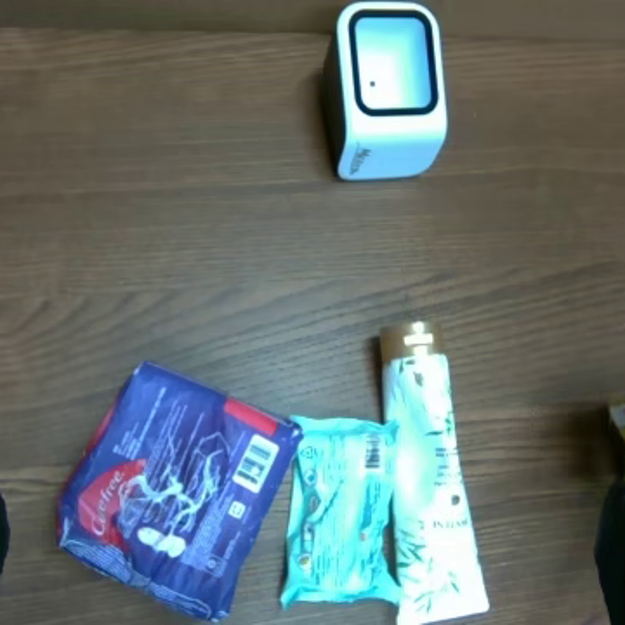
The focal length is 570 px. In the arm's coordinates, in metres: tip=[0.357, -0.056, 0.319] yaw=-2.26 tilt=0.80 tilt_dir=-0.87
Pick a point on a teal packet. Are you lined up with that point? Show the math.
Teal packet: at (337, 572)
Going straight down, the gripper lands at: (206, 507)
Gap right in the picture ~ 0.091 m
Gap up in the picture ~ -0.040 m
Picture right, in the arm's axes = (cos(yaw), sin(yaw)) = (cos(-2.26), sin(-2.26)) = (-0.636, -0.772)
Picture up, in the arm's axes = (-sin(yaw), cos(yaw)) = (0.772, -0.636)
Move = gap right * picture right + gap up * picture up = 0.091 * (-0.636, -0.772) + (-0.040) * (0.772, -0.636) = (-0.089, -0.045) m
Goal = tip + move = (0.357, -0.056) + (-0.089, -0.045) = (0.268, -0.101) m
Distance to move = sqrt((-0.089)**2 + (-0.045)**2) = 0.100 m
Lined up (within 0.02 m)? 0.100 >= 0.02, so no
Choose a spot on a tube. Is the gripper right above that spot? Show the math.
Tube: at (434, 530)
Going straight down, the gripper lands at: (206, 507)
Gap right in the picture ~ 0.159 m
Gap up in the picture ~ -0.013 m
Picture right, in the arm's axes = (cos(yaw), sin(yaw)) = (cos(-2.26), sin(-2.26)) = (-0.636, -0.772)
Picture up, in the arm's axes = (-sin(yaw), cos(yaw)) = (0.772, -0.636)
Move = gap right * picture right + gap up * picture up = 0.159 * (-0.636, -0.772) + (-0.013) * (0.772, -0.636) = (-0.111, -0.114) m
Goal = tip + move = (0.357, -0.056) + (-0.111, -0.114) = (0.246, -0.170) m
Distance to move = sqrt((-0.111)**2 + (-0.114)**2) = 0.159 m
Lined up (within 0.02 m)? 0.159 >= 0.02, so no
